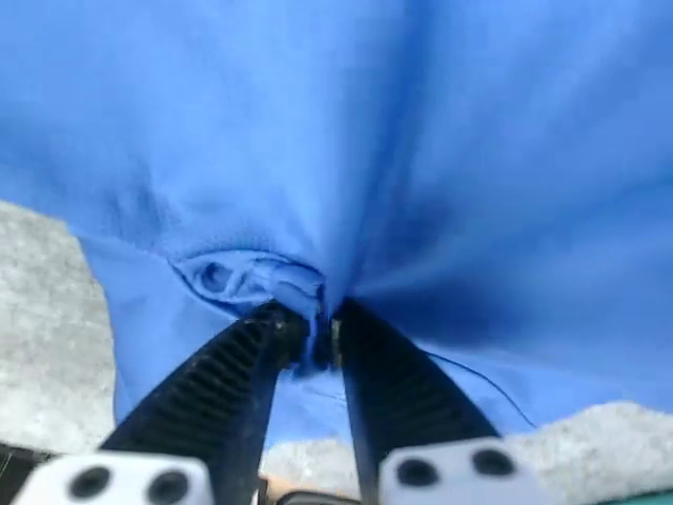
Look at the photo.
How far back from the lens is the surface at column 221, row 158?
About 100 mm.
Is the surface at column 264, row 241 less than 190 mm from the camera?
Yes.
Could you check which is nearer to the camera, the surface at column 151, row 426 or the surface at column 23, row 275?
The surface at column 151, row 426.
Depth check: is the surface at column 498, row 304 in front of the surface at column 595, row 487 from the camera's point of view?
Yes.
